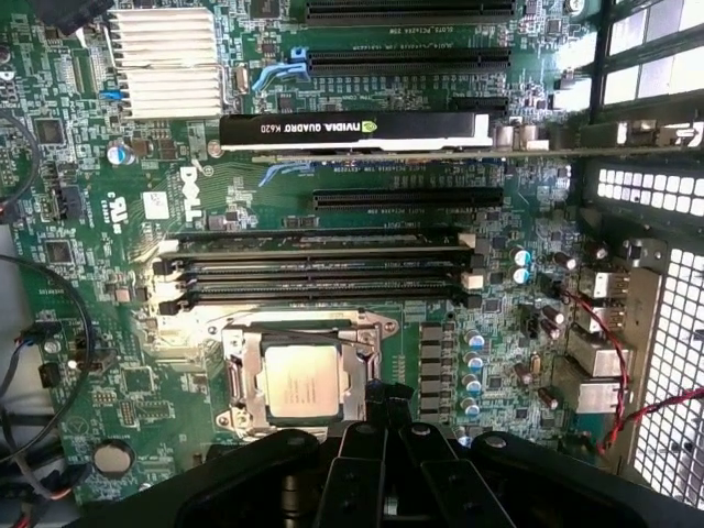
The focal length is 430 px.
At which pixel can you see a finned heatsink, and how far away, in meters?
[165, 61], 0.186 meters

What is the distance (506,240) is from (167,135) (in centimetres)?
17.2

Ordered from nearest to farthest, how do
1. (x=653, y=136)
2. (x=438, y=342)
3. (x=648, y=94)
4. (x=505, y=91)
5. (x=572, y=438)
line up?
(x=653, y=136)
(x=648, y=94)
(x=505, y=91)
(x=438, y=342)
(x=572, y=438)

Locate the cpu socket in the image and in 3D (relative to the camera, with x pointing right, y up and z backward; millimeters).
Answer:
(301,375), at (-26, -56, -228)

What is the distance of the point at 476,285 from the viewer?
0.671ft

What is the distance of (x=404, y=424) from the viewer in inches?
4.71

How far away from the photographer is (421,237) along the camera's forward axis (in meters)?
0.20

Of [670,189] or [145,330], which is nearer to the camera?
[670,189]

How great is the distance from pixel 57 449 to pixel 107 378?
68 mm

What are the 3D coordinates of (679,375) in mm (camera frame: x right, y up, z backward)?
(137, -45, -179)

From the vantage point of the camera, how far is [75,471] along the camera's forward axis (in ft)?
0.82

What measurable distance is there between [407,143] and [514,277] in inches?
4.30

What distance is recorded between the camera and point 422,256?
0.707 feet

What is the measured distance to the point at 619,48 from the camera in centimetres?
18.3

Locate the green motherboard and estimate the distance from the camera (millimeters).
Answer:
[131, 385], 239 millimeters

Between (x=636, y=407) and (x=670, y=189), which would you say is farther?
(x=636, y=407)

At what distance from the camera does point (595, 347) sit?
0.685ft

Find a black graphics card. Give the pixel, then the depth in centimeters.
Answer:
(352, 130), 13.6 centimeters

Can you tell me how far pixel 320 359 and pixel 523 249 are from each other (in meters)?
0.12

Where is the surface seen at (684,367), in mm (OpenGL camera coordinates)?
(138, -41, -177)

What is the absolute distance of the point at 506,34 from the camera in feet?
0.63
